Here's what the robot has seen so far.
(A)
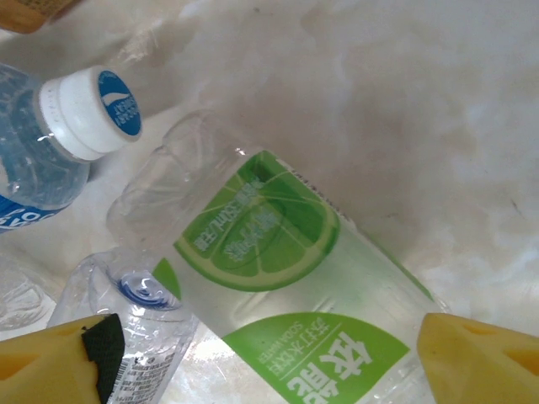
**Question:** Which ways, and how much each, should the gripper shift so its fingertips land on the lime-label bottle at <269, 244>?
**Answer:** 0.1 cm left / 2.2 cm up / 1.0 cm forward.

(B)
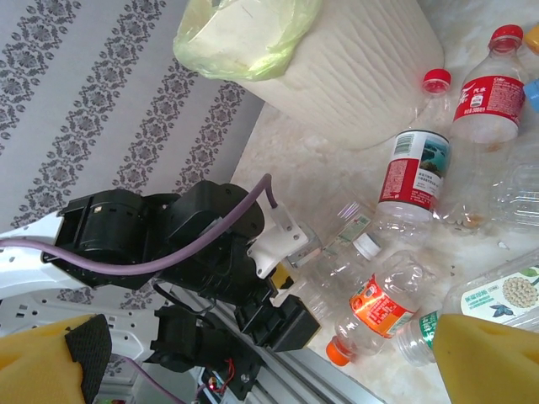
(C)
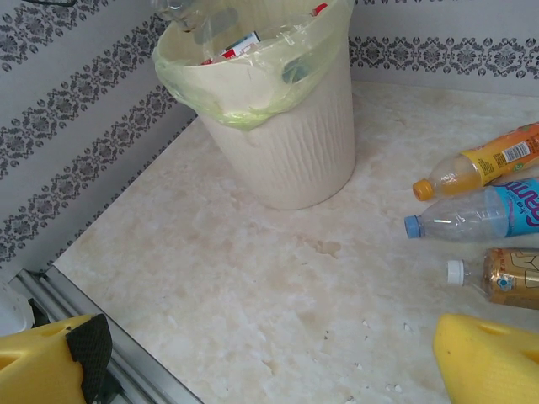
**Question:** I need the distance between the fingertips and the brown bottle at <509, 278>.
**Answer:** Approximately 37.8 cm.

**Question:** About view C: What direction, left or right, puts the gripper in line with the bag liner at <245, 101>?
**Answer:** Left.

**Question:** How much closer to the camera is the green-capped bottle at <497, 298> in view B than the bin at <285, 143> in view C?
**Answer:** 19.3 cm.

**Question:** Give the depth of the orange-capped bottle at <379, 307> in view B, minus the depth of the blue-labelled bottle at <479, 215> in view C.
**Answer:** -7.7 cm.

